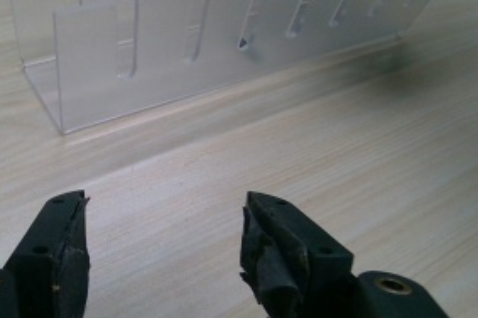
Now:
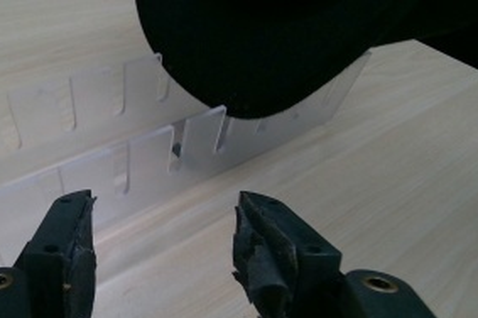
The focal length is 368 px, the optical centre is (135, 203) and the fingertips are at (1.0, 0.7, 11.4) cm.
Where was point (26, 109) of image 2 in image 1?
out of view
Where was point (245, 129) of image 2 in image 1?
[322, 15]
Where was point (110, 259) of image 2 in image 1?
[171, 133]
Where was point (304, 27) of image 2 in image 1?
out of view
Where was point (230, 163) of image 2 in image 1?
[302, 53]
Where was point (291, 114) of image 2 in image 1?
[370, 8]
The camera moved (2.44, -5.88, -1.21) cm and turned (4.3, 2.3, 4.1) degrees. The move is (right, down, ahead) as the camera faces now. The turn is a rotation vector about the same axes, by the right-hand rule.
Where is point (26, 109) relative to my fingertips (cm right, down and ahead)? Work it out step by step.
Match in image 1: out of view, so can't triangulate
Estimated depth ≈ 21.4 cm
Right of the camera = (x − centre x) × depth ÷ focal length = (26 − 135) × 21.4 ÷ 368 = -6.3 cm
Down from the camera = (y − centre y) × depth ÷ focal length = (109 − 203) × 21.4 ÷ 368 = -5.5 cm
Offset = (right, down, depth) − fingertips = (-6.3, -5.5, 21.4) − (1.0, 0.7, 11.4) = (-7.3, -6.2, 10.0) cm
Between the fingers? no
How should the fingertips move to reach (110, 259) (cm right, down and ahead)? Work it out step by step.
Match in image 1: (171, 133)
Lens distortion: small
Without the rotation = (171, 133) rotated by (-4.3, -2.3, -4.1) degrees = (152, 160)
Disparity in y = 160 − 259 = -99 px
Pixels from centre = 160 − 203 = -43 px
Depth = (focal length × move down − pixels from centre × move ahead) ÷ disparity = (368 × (-5.88) − (-43) × (-1.21)) ÷ (-99) = (-2163.84 − 52.03) ÷ (-99) = -2215.87 ÷ (-99) = 22.4 cm
Right of the camera = (x − centre x) × depth ÷ focal length = (110 − 135) × 22.4 ÷ 368 = -1.5 cm
Down from the camera = (y − centre y) × depth ÷ focal length = (259 − 203) × 22.4 ÷ 368 = 3.4 cm
Offset = (right, down, depth) − fingertips = (-1.5, 3.4, 22.4) − (1.0, 0.7, 11.4) = (-2.5, 2.7, 11.0) cm
Between the fingers? no
